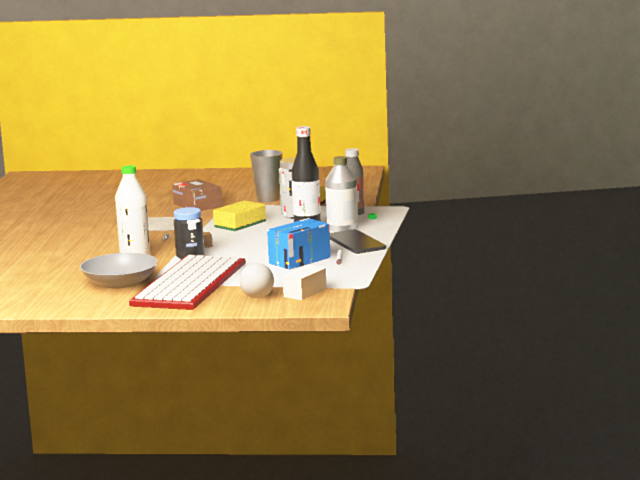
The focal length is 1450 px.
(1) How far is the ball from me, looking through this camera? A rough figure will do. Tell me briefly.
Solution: The camera sees the ball at a depth of 2.7 m.
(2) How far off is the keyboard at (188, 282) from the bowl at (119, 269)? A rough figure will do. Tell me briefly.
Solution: Measured in 3D, the distance from the bowl at (119, 269) to the keyboard at (188, 282) is 0.2 m.
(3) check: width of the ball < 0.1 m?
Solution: Yes
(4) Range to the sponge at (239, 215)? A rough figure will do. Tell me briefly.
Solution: The estimated depth of the sponge at (239, 215) from the camera is 3.2 m.
